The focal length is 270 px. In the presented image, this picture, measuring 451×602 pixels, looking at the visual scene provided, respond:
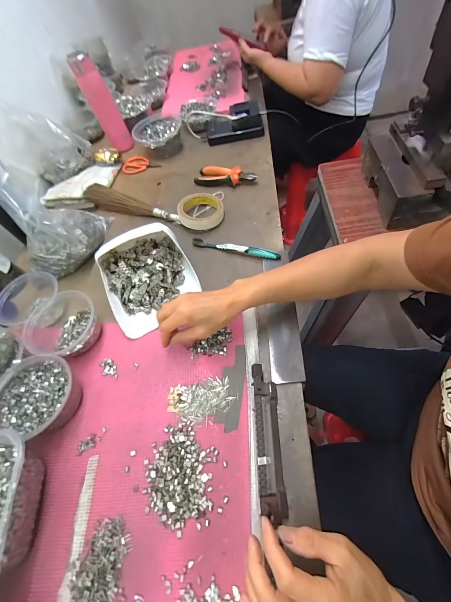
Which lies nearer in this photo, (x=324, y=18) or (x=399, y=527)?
(x=399, y=527)

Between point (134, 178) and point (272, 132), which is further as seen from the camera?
point (272, 132)

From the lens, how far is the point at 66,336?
0.49 metres

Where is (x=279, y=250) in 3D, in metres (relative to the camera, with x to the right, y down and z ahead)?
(0.105, -0.097, 0.514)

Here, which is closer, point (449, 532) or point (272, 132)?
point (449, 532)

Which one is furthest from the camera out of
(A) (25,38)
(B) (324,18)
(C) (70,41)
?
(C) (70,41)

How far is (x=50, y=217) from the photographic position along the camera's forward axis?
582 mm

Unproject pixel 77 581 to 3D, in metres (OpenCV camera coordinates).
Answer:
(-0.166, 0.316, 0.318)

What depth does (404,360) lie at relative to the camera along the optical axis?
0.52 m

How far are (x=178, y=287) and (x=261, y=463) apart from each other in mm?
319

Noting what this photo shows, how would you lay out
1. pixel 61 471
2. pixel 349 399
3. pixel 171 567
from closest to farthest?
1. pixel 171 567
2. pixel 61 471
3. pixel 349 399

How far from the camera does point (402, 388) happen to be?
514mm

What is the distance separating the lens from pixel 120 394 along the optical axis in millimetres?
426

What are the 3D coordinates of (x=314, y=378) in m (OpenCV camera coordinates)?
(0.189, 0.163, 0.560)

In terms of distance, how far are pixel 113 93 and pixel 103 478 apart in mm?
1032

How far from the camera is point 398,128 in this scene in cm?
53.6

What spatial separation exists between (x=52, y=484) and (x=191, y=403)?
209mm

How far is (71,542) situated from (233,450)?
0.723ft

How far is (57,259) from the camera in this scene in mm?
554

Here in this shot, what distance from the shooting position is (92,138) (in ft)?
2.83

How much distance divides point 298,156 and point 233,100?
1.031 feet

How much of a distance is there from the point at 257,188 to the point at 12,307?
57.2 cm

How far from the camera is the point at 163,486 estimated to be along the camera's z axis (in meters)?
0.34
